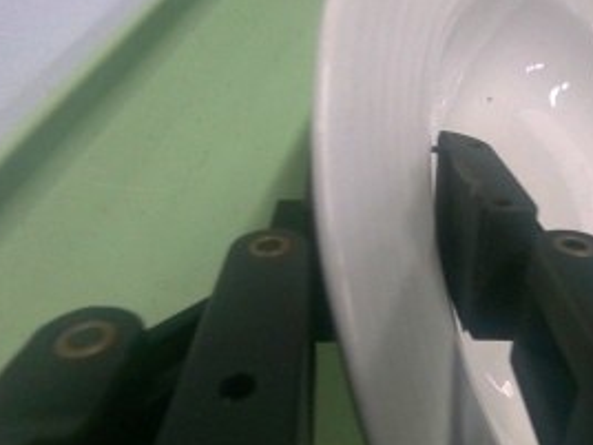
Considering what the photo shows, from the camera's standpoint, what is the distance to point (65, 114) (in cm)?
10.9

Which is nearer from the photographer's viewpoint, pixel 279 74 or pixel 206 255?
pixel 206 255

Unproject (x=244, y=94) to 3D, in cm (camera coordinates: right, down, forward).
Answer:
(-1.4, -3.5, 13.3)

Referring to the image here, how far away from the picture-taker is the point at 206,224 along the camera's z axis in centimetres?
12.0

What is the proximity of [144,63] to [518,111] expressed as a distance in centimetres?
11.2

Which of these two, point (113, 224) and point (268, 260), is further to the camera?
point (113, 224)

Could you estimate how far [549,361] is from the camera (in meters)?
0.065

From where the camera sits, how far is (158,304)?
0.111m

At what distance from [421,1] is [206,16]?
6.4cm

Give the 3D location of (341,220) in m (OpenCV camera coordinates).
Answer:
(0.007, 0.000, 0.074)

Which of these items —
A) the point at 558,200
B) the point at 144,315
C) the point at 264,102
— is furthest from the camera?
the point at 558,200

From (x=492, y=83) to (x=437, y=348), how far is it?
98mm

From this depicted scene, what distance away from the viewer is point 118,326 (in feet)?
0.213

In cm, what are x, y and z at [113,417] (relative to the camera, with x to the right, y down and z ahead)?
(-2.0, 2.1, 5.5)

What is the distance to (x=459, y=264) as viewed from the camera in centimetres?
8.2

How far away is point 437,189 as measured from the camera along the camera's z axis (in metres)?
0.094

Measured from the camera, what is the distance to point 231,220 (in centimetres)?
12.2

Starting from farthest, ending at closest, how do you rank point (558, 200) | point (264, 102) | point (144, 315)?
1. point (558, 200)
2. point (264, 102)
3. point (144, 315)

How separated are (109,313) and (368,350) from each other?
36 millimetres

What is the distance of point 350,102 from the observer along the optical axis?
7.9 cm

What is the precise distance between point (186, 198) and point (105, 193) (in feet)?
0.058

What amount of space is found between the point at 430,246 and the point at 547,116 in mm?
103

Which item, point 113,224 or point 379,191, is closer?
point 379,191
